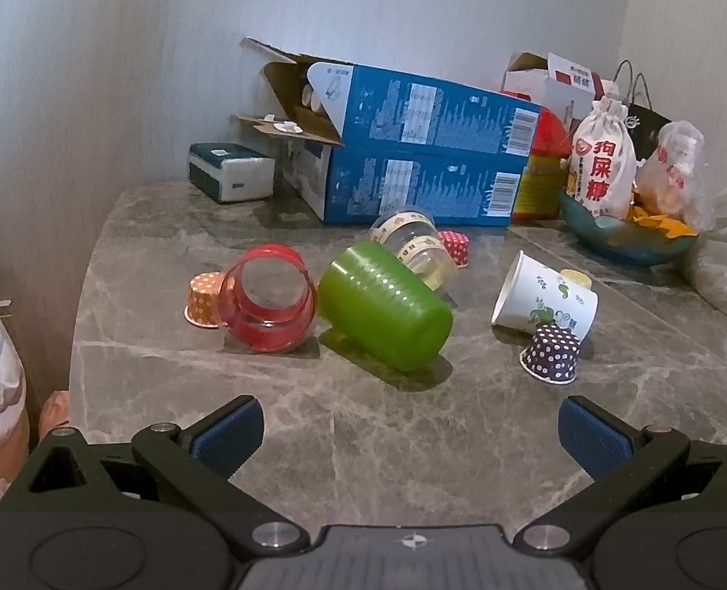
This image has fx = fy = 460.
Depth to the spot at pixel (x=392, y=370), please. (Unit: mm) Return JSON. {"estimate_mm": 331}
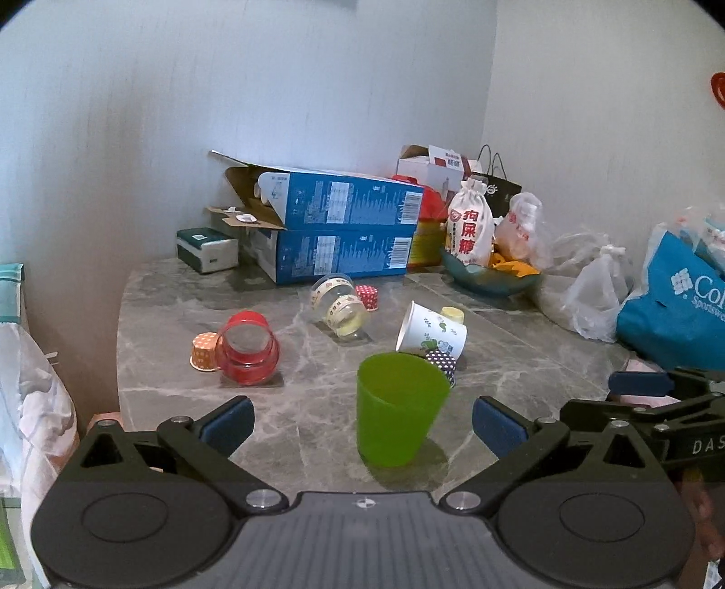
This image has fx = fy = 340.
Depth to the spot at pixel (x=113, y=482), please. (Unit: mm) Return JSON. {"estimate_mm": 53}
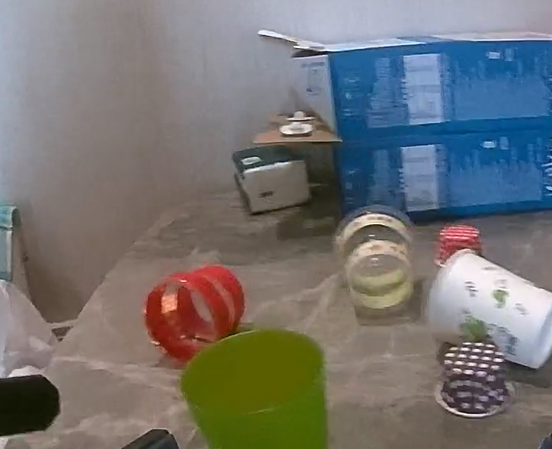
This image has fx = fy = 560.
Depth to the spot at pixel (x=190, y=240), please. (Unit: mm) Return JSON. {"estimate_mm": 736}
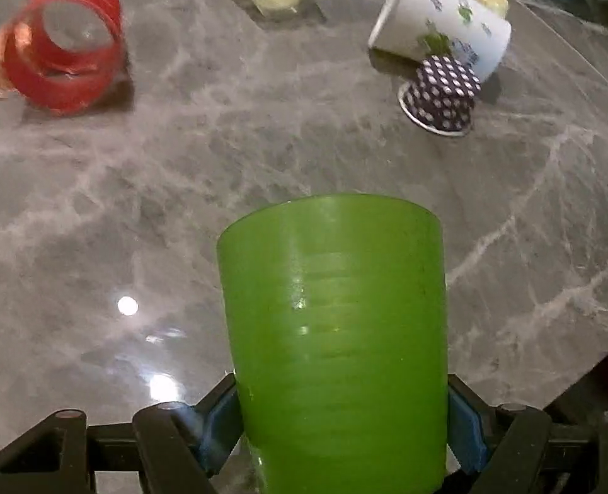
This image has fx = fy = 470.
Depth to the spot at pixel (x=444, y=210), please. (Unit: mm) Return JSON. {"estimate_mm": 243}
